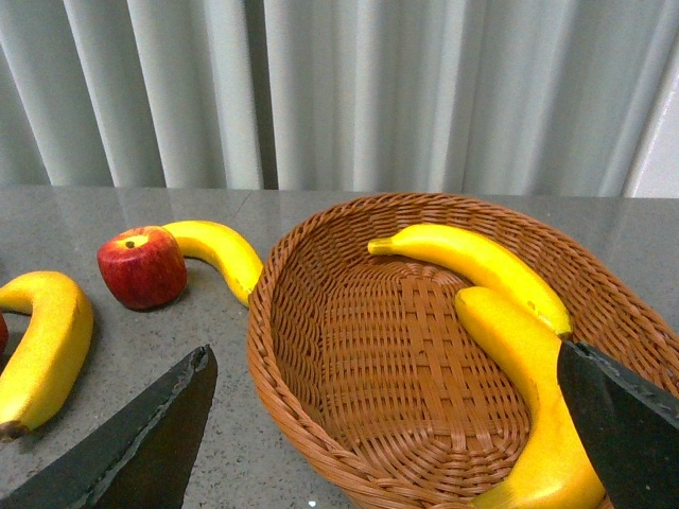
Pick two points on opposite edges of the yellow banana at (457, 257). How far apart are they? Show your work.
Real size ≈ 16.0 cm
Edges: (398, 232), (563, 303)
Size in pixels = √((563 − 398)² + (303 − 232)²) = 180 px
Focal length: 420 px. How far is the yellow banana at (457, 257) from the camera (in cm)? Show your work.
Distance = focal length × real size ÷ size in pixels = 420 × 16.0 ÷ 180 = 37.3 cm
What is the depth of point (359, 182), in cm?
64.3
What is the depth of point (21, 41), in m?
0.553
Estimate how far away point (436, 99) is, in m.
0.582
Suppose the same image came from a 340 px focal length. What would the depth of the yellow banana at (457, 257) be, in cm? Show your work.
Distance = focal length × real size ÷ size in pixels = 340 × 16.0 ÷ 180 = 30.2 cm
